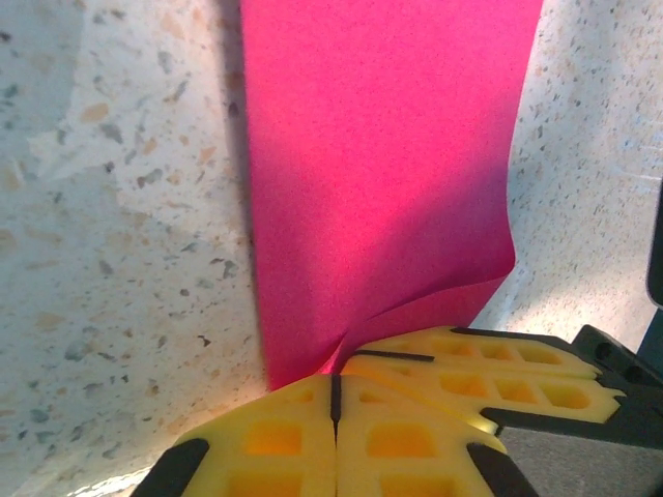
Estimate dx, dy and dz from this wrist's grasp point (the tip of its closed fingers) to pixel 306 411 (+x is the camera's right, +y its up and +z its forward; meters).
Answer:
(-0.006, 0.005, -0.021)

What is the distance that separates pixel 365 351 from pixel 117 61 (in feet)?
0.28

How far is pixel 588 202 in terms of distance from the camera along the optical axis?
19.8cm

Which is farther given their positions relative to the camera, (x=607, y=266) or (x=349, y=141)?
(x=607, y=266)

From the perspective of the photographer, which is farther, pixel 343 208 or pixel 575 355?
pixel 575 355

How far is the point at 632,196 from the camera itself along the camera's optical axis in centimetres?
24.7

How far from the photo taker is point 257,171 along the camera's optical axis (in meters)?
0.07

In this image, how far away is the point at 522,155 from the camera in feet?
0.45

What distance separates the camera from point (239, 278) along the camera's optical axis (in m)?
0.08

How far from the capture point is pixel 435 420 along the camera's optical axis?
0.07 m

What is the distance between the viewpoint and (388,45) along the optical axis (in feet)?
0.27

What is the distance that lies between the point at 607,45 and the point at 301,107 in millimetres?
143

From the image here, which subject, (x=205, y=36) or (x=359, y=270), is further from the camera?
(x=359, y=270)

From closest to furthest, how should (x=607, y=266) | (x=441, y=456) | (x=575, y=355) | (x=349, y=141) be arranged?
(x=441, y=456)
(x=349, y=141)
(x=575, y=355)
(x=607, y=266)

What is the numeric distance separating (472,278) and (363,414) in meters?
0.08

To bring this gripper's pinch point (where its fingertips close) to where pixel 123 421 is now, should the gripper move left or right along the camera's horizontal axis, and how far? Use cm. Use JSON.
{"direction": "left", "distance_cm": 3.9}

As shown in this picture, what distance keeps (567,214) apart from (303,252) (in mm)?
151

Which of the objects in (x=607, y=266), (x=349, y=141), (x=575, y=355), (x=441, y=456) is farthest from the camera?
(x=607, y=266)

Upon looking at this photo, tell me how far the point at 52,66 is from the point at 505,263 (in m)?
0.14

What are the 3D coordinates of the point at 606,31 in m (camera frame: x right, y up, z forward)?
(0.101, 0.080, 0.147)

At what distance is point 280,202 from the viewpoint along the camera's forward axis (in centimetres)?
7.8

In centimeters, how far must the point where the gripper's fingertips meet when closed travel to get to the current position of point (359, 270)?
3.0

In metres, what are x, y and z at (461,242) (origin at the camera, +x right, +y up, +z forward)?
(0.041, 0.002, 0.127)

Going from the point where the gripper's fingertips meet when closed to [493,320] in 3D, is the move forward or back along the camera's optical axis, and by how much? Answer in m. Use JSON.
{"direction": "forward", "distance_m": 0.077}

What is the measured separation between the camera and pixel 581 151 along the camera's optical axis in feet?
0.56

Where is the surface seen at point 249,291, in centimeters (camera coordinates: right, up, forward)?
(-1.7, -0.9, 8.2)

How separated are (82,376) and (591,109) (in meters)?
0.19
